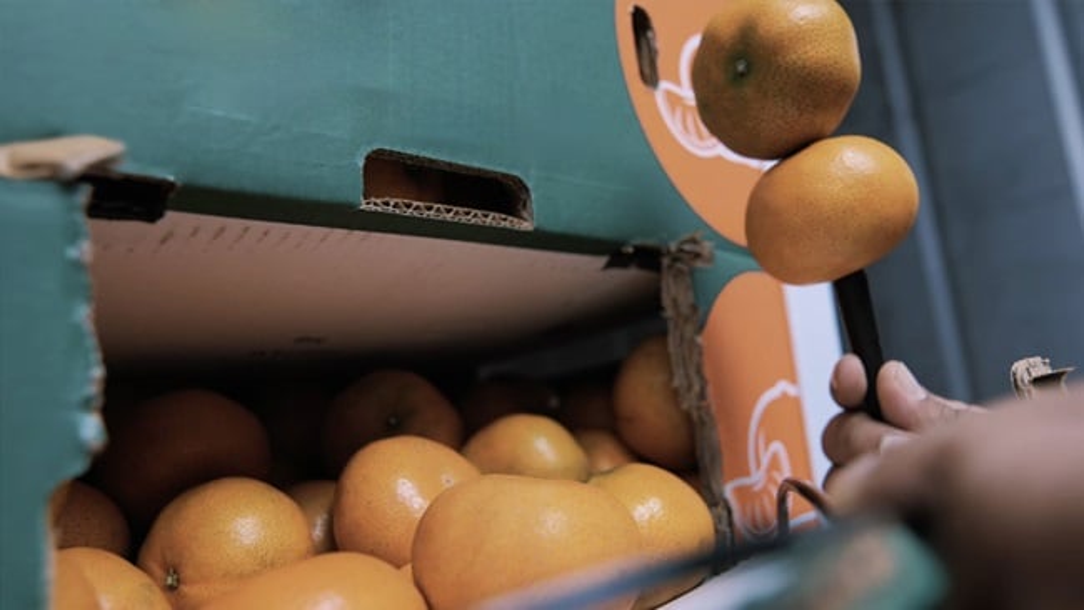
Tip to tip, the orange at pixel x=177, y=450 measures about 73 mm.
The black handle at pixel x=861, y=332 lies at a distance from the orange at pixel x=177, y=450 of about 285 mm.
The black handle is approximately 13 mm in width.
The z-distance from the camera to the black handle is 454 mm.
